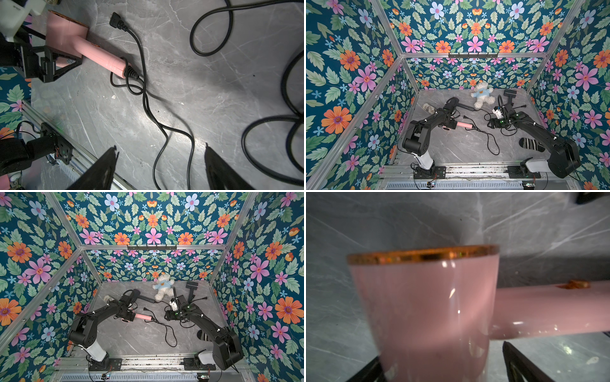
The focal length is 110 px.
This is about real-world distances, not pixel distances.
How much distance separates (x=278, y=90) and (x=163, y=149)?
0.683 feet

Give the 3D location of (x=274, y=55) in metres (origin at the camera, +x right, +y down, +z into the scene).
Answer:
(0.162, -0.048, 0.147)

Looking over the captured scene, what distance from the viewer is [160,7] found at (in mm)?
209

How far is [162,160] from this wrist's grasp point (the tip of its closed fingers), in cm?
16.0

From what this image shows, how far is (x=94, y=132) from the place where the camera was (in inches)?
12.57

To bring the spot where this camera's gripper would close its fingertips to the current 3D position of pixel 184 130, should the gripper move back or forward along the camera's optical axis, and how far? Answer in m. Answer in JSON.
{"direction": "forward", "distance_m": 0.111}

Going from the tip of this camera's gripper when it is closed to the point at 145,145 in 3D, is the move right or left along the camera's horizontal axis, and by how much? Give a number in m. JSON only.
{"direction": "left", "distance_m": 0.027}

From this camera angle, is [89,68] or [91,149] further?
[91,149]

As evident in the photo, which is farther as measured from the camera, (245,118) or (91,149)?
(91,149)

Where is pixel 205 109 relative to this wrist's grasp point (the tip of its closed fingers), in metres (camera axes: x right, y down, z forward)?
(0.085, -0.023, 0.093)

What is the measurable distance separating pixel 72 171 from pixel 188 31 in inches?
21.25

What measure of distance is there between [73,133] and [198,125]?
40.9cm

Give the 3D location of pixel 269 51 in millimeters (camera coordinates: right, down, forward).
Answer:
(158, -54, 149)

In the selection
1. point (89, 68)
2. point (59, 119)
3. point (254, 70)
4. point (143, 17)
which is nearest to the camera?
point (254, 70)

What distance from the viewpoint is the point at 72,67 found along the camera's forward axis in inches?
10.25

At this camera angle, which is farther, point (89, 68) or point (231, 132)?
point (89, 68)

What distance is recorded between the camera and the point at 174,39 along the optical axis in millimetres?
202

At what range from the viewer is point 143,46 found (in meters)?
0.230

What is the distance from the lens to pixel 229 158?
0.583 ft

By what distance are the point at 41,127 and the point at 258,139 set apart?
695 mm

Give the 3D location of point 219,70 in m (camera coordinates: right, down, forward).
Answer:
(0.102, -0.033, 0.176)

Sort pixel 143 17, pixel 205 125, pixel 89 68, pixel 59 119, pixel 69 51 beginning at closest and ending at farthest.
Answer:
pixel 205 125, pixel 143 17, pixel 69 51, pixel 89 68, pixel 59 119

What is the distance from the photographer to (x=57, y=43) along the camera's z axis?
0.248 m

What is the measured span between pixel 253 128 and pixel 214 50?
12.8cm

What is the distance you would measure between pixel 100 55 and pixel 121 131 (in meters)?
0.179

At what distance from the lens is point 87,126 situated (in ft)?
1.085

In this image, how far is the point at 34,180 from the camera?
52.6 centimetres
